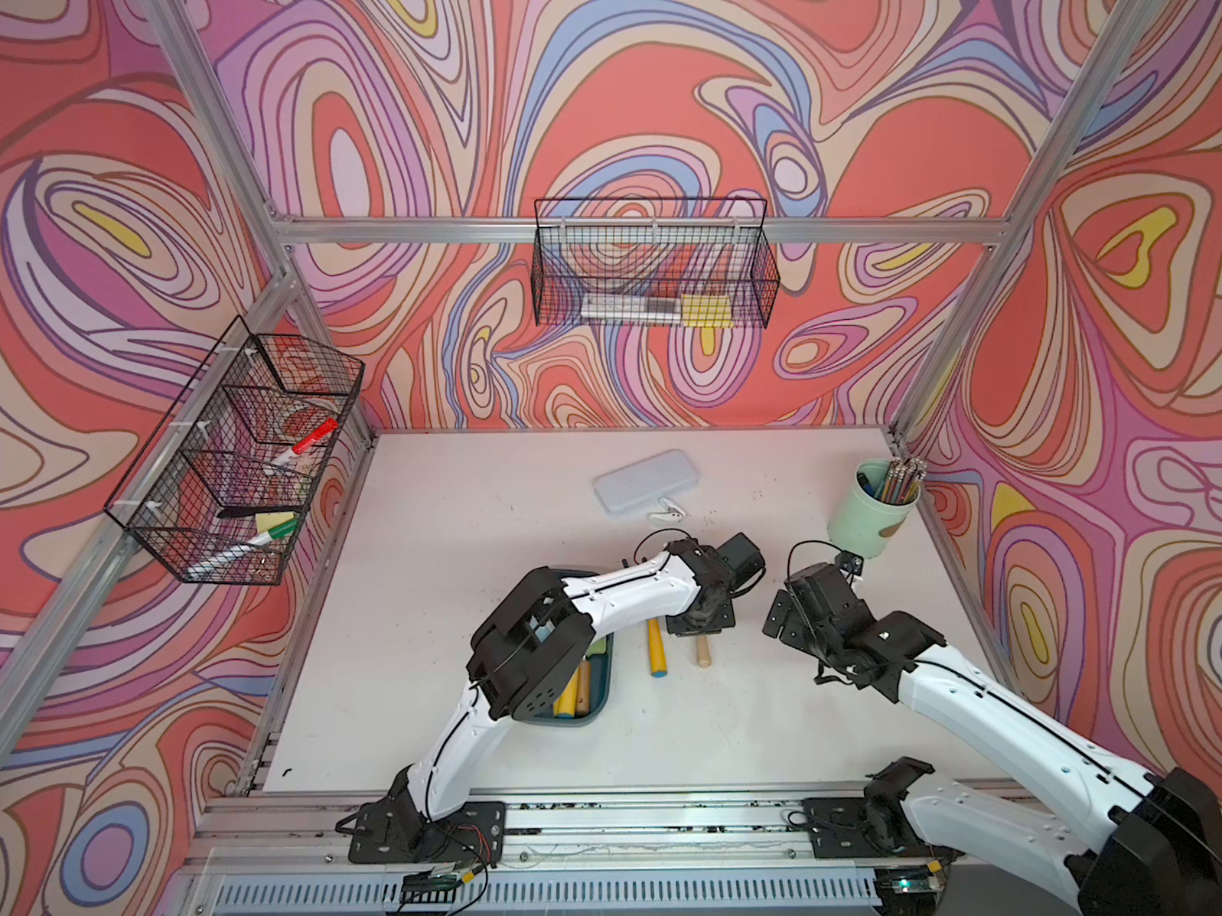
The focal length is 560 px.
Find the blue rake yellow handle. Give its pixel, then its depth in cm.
(659, 668), 87.7 cm
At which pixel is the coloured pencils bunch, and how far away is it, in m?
(901, 484), 0.925 m
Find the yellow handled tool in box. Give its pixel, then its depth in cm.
(567, 704), 81.7 cm
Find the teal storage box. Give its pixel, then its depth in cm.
(599, 676), 88.0 cm
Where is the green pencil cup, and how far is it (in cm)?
(865, 524), 94.7 cm
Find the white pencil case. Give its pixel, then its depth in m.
(638, 484), 1.124 m
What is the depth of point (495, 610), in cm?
56.7
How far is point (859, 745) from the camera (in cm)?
82.6
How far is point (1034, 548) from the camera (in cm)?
87.6
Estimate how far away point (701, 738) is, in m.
0.832
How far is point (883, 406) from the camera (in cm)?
123.9
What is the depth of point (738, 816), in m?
0.792
